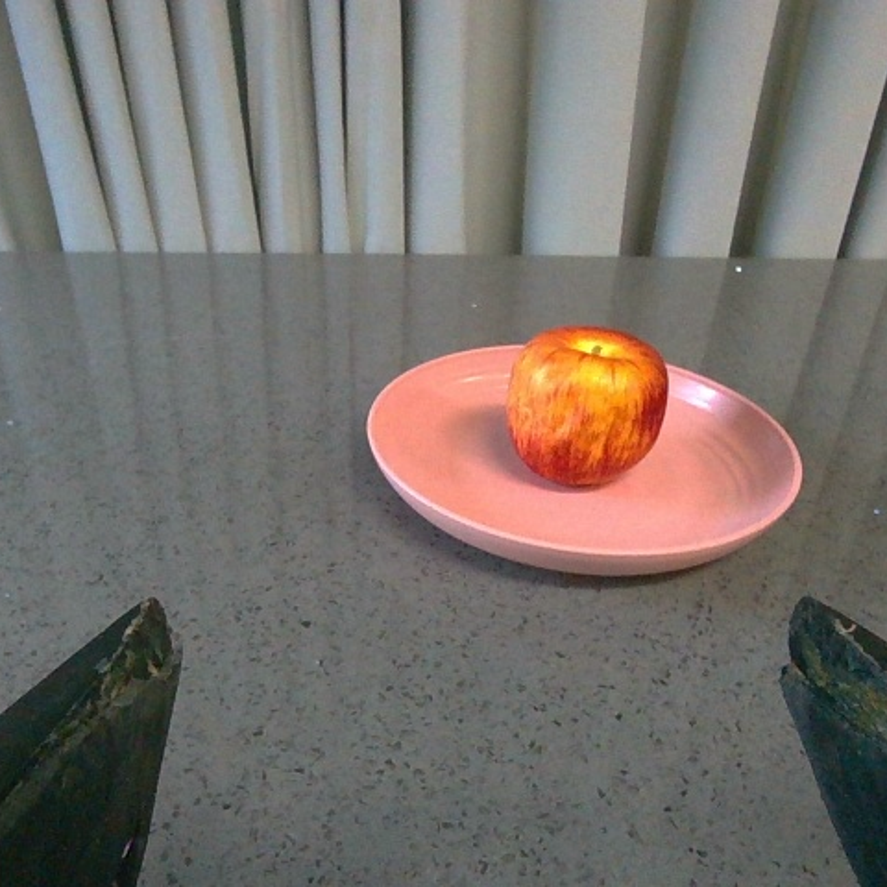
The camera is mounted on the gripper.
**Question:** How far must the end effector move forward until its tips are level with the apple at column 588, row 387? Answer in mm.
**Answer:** 196 mm

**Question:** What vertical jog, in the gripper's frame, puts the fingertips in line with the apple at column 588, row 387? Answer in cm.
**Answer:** 5.7 cm down

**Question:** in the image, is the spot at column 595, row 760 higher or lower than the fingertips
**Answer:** Lower

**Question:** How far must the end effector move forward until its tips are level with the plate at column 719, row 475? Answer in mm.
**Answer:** 213 mm

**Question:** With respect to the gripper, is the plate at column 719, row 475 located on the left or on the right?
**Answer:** Right

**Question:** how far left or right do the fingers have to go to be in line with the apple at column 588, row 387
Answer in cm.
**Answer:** 6.8 cm right

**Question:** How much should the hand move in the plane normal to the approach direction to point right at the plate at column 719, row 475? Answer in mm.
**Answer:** 140 mm right, then 110 mm down

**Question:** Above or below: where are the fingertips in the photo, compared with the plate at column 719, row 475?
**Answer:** Below

